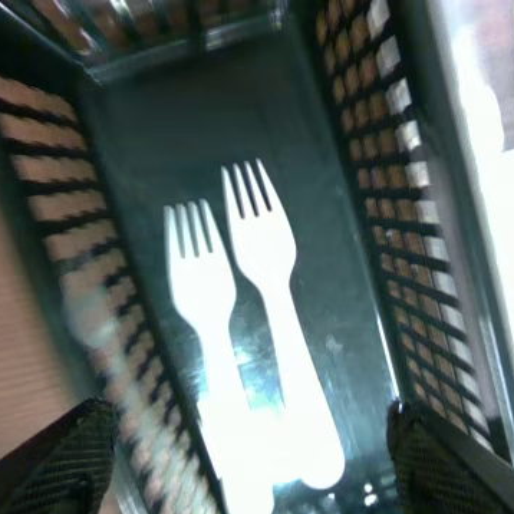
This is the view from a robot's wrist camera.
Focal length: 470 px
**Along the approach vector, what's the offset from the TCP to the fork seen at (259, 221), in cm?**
about 12.4 cm

